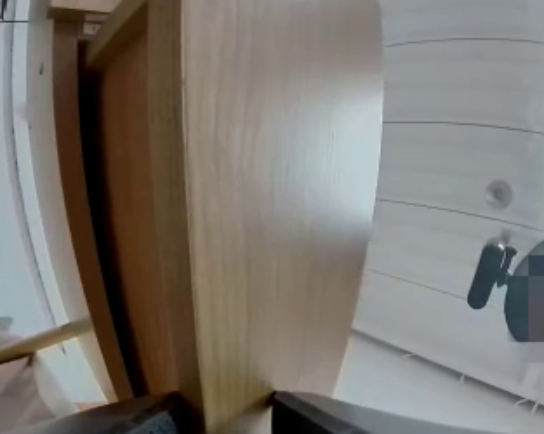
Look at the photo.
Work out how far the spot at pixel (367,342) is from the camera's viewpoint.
8.1 ft
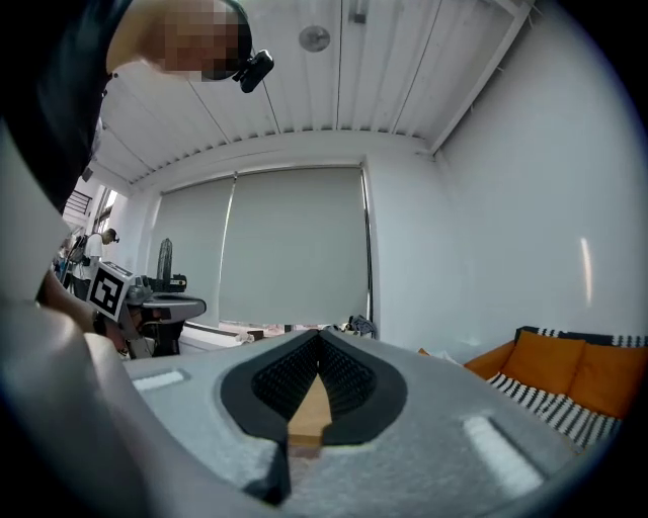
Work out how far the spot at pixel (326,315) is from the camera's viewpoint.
5.2 ft
